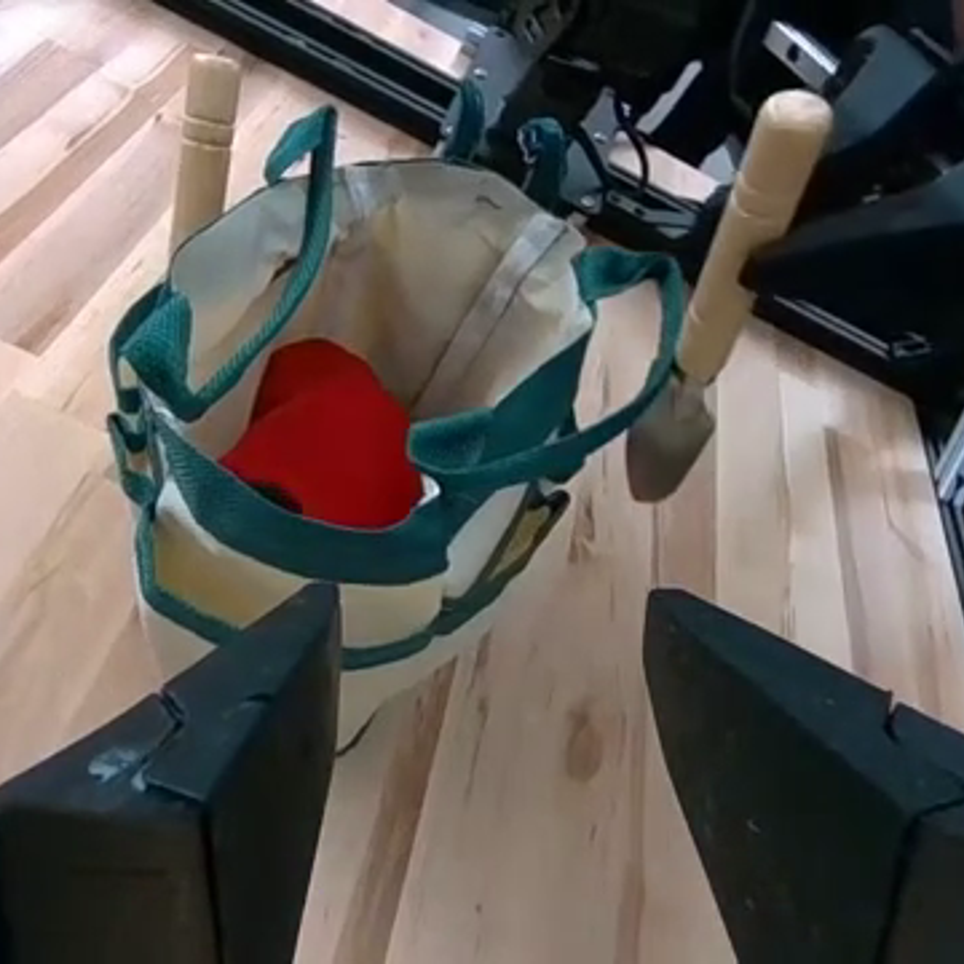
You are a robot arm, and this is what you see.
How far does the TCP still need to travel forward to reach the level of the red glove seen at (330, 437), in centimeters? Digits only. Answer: 21.7
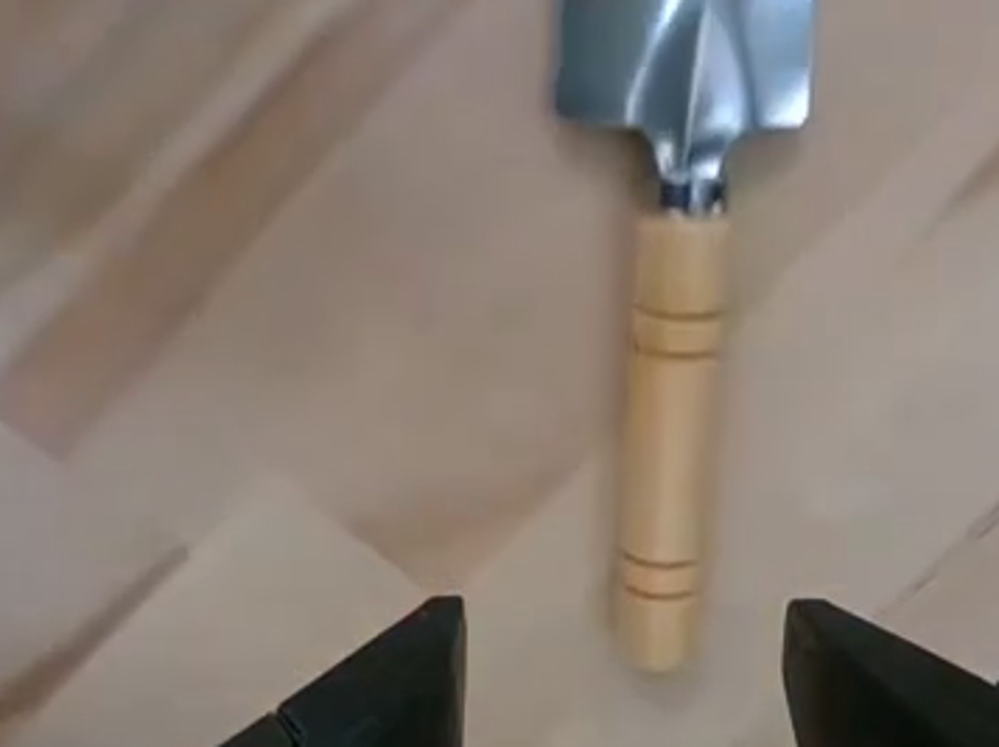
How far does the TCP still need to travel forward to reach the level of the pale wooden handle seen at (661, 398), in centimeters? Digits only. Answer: 7.1
